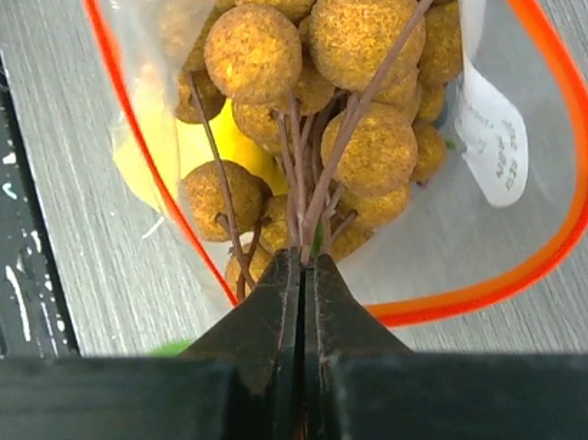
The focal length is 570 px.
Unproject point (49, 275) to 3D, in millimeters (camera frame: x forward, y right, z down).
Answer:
(365, -156, 36)

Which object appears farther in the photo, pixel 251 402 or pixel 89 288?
pixel 89 288

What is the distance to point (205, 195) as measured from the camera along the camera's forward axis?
0.169m

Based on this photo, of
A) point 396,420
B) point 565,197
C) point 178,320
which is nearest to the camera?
point 396,420

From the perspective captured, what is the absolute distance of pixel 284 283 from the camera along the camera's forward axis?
0.388 feet

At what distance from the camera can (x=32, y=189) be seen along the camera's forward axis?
1.218ft

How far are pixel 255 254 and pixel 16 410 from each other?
137 mm

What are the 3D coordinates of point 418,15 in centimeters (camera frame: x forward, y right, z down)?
(12.3, 2.8, -4.6)

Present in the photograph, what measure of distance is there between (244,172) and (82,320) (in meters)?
0.235

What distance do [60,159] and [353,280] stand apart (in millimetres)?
202

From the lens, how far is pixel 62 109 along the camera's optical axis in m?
0.364

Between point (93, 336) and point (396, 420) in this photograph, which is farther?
point (93, 336)

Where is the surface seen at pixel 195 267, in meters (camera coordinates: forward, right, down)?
(0.337, -0.058, 0.028)

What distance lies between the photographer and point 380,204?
0.174m

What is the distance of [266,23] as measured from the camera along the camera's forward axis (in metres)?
0.117

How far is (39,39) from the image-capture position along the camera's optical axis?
1.206 ft

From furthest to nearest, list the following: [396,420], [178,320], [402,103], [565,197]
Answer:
[178,320]
[565,197]
[402,103]
[396,420]

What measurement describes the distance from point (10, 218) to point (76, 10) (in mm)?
142

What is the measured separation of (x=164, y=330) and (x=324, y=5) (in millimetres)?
267

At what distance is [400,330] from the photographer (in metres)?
0.318

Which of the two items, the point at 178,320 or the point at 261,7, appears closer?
the point at 261,7

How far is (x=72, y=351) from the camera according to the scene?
36.1 centimetres

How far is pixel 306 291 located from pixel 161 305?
252mm
